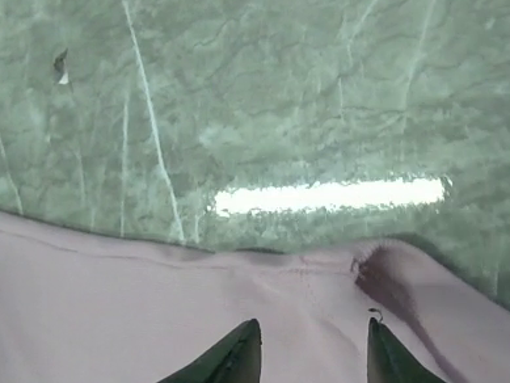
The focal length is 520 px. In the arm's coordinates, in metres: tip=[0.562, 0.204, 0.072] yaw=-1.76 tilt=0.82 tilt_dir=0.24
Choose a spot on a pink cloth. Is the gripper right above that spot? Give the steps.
Pink cloth: pixel (36, 324)
Spot straight below the gripper: (373, 299)
Gap right in the image ≈ -0.190 m
Gap up in the image ≈ -0.030 m
Image right, in the arm's axes = (cos(yaw), sin(yaw)) = (cos(-1.76), sin(-1.76)) = (-0.188, -0.982)
Image up, in the arm's axes = (-sin(yaw), cos(yaw)) = (0.982, -0.188)
Move = gap right × image right + gap up × image up = -0.190 × (-0.188, -0.982) + (-0.030) × (0.982, -0.188) = (0.006, 0.192) m
Target = tip + move = (0.562, 0.204) + (0.006, 0.192) = (0.568, 0.396) m
Distance to move = √(0.006² + 0.192²) = 0.192 m
Lined up (within 0.02 m)? 0.192 ≥ 0.02, so no
